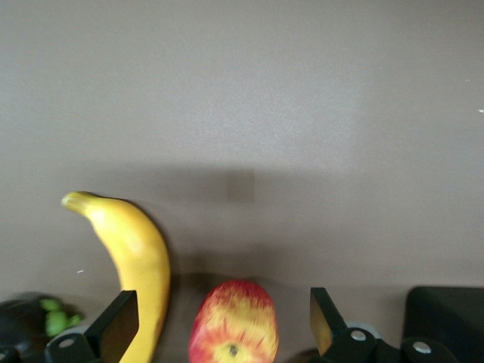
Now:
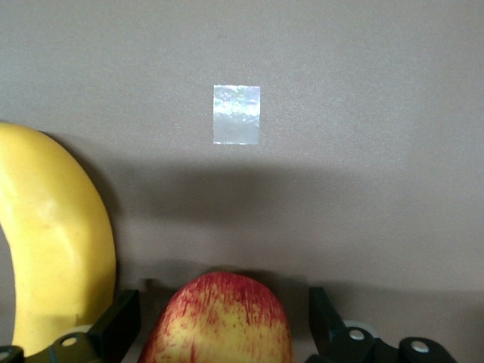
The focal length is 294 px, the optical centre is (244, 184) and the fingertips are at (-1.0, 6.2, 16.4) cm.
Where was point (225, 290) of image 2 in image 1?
[238, 290]
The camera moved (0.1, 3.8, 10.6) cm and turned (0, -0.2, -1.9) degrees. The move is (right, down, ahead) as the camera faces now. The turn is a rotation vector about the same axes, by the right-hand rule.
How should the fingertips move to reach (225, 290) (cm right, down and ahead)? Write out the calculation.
In image 1: (238, 290)
Lens distortion: small, but there's too little parallax to triangulate reliably
Estimated depth ≈ 13.0 cm
Right of the camera = (x - centre x) × depth / focal length = (225 - 244) × 13.0 / 294 = -0.8 cm
Down from the camera = (y - centre y) × depth / focal length = (290 - 184) × 13.0 / 294 = 4.7 cm
From the fingertips = (right, down, depth) - fingertips = (-0.8, 4.7, 13.0) - (-1.0, 6.2, 16.4) = (0.2, -1.5, -3.4) cm
Between the fingers? maybe
